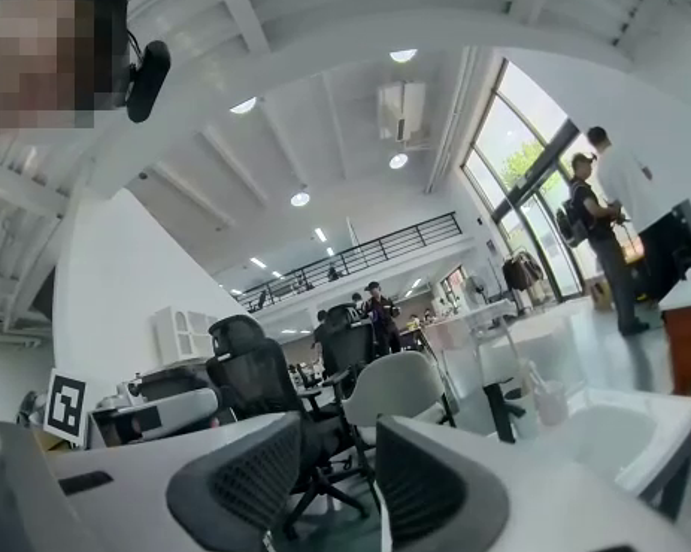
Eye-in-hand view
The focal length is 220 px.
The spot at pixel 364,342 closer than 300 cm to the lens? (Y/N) Y
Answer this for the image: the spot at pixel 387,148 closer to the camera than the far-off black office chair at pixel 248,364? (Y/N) N
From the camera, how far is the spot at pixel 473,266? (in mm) Approximately 6686 mm.
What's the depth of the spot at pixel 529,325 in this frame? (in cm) Looks like 340.4 cm.
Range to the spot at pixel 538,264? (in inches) It's roughly 162.6 in from the lens.
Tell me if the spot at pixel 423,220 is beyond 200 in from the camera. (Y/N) Y
